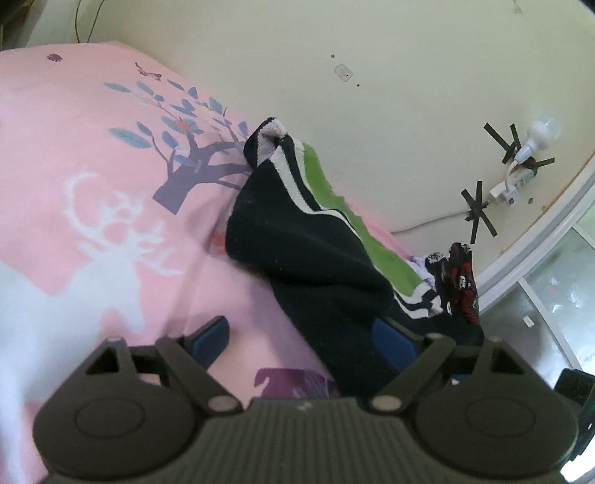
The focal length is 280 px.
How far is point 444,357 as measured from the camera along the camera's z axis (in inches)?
3.03

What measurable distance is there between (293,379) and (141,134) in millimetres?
242

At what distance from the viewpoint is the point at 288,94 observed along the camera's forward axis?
0.44m

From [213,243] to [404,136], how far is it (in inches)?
18.64

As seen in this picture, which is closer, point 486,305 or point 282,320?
point 282,320

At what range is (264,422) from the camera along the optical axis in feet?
0.17

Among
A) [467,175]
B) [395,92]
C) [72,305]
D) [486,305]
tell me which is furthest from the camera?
[486,305]

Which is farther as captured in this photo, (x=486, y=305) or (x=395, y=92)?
(x=486, y=305)

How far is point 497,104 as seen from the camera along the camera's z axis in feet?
1.47

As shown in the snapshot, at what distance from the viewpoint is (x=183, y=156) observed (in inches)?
9.28

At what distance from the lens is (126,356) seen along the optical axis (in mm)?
74

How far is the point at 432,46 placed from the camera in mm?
383

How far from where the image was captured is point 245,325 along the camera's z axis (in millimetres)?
163

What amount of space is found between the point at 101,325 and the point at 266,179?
0.611ft

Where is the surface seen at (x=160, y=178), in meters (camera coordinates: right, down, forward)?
(-0.112, -0.059, 0.188)

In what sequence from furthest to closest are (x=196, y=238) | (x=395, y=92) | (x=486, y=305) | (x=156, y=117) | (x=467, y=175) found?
(x=486, y=305) → (x=467, y=175) → (x=395, y=92) → (x=156, y=117) → (x=196, y=238)

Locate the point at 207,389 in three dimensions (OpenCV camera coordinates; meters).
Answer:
(-0.026, 0.036, 0.064)

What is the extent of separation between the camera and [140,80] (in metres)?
0.28

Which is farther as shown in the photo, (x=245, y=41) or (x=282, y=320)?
(x=245, y=41)

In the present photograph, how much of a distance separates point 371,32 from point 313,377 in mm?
540

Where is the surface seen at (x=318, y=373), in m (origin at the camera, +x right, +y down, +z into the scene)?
(0.009, 0.081, 0.176)

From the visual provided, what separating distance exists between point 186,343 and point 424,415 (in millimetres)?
88

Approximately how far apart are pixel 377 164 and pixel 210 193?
1.341ft
